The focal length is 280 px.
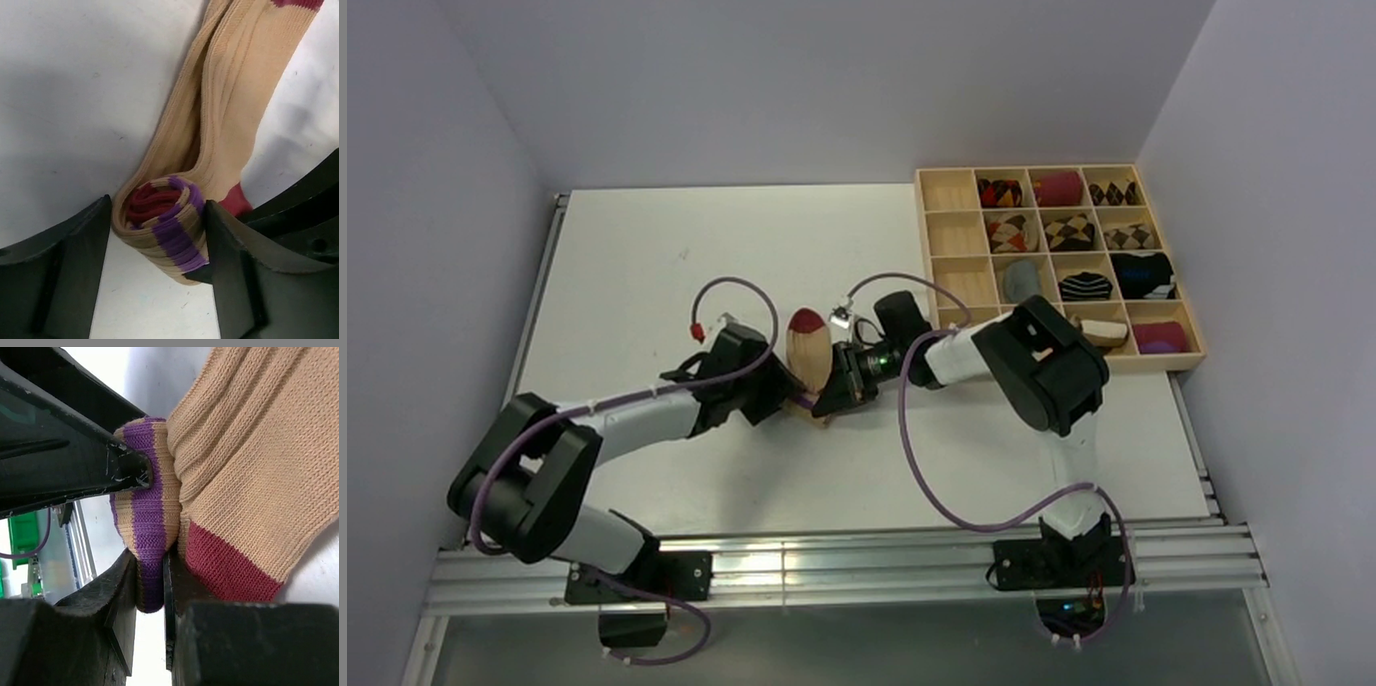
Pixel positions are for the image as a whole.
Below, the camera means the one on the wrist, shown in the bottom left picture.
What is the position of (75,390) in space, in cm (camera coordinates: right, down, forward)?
(-5.1, -6.8, 14.7)

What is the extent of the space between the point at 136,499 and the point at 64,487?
3.0cm

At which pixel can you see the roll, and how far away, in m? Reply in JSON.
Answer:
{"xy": [146, 509], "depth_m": 0.118}

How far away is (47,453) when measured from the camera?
104mm

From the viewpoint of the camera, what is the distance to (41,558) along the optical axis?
0.760 meters

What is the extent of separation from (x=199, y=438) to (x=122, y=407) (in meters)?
0.068

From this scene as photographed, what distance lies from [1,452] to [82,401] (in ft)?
0.215

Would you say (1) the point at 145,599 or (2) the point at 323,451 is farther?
(1) the point at 145,599

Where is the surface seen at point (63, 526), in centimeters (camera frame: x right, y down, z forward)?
(-17.5, 1.6, 45.2)

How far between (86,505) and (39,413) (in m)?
0.233

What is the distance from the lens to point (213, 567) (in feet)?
0.352

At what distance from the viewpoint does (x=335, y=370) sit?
0.241 ft

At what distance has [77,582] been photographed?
1.243ft

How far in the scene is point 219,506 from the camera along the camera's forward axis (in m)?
0.104

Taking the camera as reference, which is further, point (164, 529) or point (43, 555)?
point (43, 555)

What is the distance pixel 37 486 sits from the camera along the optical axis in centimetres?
11.1

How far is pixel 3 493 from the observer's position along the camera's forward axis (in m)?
0.113

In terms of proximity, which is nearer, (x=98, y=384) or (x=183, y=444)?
(x=183, y=444)
